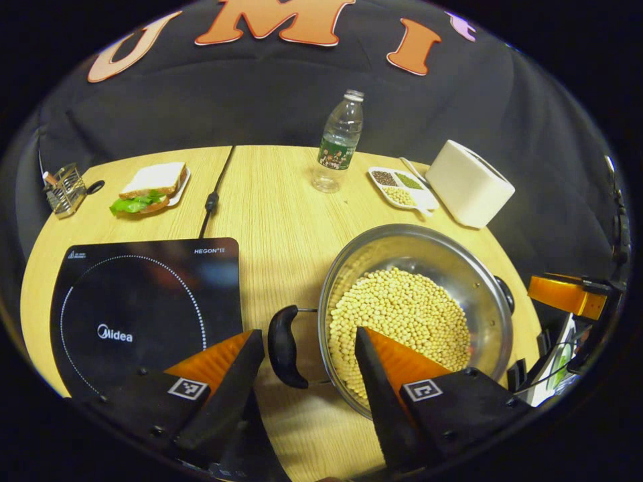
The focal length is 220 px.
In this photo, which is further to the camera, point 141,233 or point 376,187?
point 376,187

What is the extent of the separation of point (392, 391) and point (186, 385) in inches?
3.50

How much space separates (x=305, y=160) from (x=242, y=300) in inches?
14.95

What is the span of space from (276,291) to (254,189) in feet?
0.692

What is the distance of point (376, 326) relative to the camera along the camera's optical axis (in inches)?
8.25

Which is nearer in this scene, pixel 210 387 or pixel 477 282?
pixel 210 387

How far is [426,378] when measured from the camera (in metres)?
0.073

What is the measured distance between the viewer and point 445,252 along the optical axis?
0.794 feet

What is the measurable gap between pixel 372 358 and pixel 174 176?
371 millimetres

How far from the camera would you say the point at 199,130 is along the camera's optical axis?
41.9 centimetres

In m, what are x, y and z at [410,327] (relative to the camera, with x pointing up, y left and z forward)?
(-0.111, -0.104, 0.214)

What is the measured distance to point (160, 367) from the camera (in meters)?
0.101

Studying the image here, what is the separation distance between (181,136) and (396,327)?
2.136ft

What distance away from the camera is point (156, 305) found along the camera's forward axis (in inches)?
5.31

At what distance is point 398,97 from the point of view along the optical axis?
40.9 centimetres

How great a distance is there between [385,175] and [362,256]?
33.2 centimetres

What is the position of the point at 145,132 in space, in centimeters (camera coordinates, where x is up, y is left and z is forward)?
(33.9, 46.5, 35.4)

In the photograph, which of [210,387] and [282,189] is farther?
[282,189]

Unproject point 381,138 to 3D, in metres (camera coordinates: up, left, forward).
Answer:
(0.340, -0.181, 0.548)

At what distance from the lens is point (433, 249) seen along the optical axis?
246mm

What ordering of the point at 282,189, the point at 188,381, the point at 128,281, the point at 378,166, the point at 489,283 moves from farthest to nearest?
the point at 378,166 → the point at 282,189 → the point at 489,283 → the point at 128,281 → the point at 188,381

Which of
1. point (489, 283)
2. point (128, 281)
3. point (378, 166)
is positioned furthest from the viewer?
point (378, 166)

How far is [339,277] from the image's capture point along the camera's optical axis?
0.194 metres
